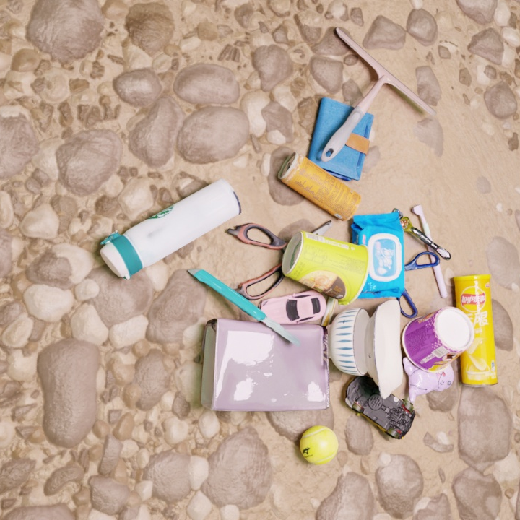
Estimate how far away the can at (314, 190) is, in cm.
116.5
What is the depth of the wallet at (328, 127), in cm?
120.2
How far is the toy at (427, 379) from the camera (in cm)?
125.4
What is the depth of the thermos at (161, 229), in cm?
104.2
